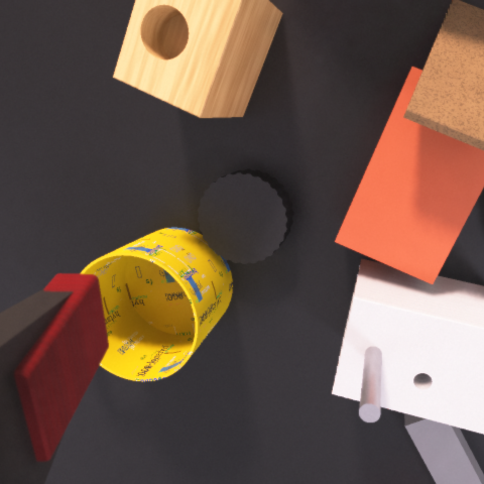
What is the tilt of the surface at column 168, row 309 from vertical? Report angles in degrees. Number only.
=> 90
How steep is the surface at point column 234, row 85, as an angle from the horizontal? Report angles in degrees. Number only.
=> 90
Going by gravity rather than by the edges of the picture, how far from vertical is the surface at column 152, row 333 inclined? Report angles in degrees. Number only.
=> 2
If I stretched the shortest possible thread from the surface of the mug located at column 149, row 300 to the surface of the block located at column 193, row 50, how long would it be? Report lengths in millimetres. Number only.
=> 77
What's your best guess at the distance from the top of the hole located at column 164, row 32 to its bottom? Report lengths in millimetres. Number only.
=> 22
